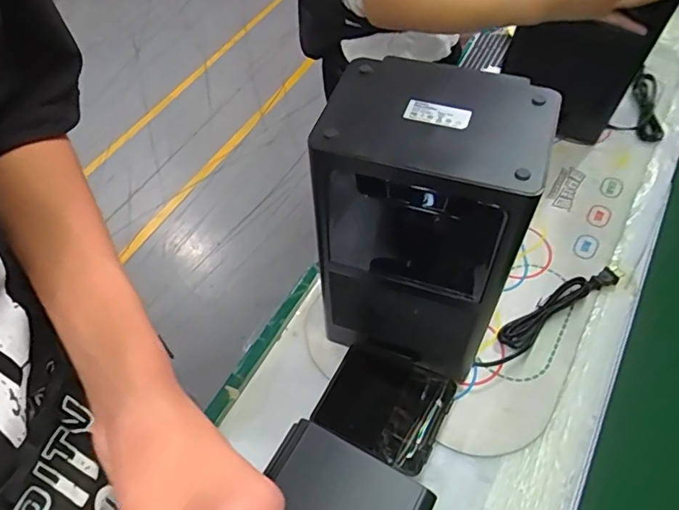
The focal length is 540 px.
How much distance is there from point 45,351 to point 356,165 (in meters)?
0.265

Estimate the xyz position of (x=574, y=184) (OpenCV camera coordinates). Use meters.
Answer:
(0.376, -0.113, 0.878)

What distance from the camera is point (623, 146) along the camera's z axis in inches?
36.19

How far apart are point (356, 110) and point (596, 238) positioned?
1.641 ft

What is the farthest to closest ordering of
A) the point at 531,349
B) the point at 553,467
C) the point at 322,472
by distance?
the point at 531,349 → the point at 553,467 → the point at 322,472

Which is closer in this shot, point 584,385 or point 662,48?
point 584,385

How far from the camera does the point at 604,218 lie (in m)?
0.826

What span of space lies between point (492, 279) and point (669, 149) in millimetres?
585

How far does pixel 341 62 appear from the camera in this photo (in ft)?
2.999

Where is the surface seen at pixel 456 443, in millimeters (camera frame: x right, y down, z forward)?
(139, 224, 649)

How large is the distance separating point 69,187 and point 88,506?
20.4 centimetres

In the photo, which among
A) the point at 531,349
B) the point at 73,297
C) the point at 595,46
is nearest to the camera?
the point at 73,297

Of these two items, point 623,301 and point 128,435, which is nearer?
point 128,435

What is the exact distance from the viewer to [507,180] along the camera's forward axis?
0.420 meters

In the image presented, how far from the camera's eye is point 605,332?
0.723m

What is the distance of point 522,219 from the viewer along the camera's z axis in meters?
0.435

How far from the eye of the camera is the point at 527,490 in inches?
24.18

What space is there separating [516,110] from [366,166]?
0.473 ft

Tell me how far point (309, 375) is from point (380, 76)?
39.4cm

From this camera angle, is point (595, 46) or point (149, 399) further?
point (595, 46)

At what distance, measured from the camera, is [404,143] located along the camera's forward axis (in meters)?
0.455

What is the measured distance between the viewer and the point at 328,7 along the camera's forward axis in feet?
2.948

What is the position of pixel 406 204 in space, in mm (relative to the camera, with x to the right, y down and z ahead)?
(58, -44, 468)
